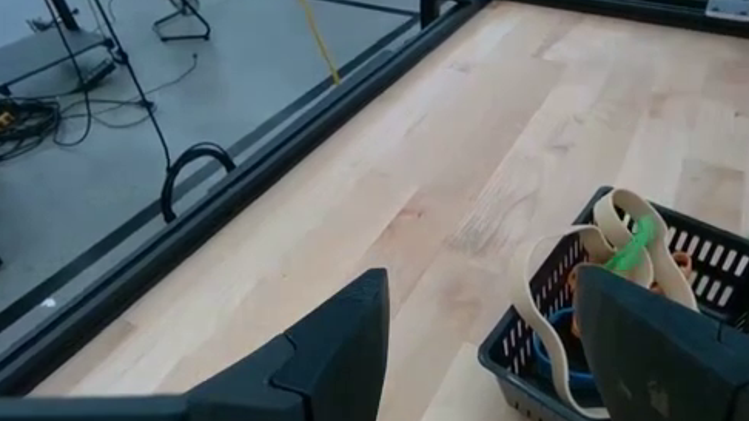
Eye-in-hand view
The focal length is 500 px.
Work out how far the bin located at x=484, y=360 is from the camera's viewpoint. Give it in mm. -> 222mm or so.
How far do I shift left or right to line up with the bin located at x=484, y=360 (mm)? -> Approximately 13mm right.
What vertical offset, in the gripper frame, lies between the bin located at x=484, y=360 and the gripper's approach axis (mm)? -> Approximately 90mm down.
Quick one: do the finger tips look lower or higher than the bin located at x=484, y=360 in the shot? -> The finger tips are higher in the shot.
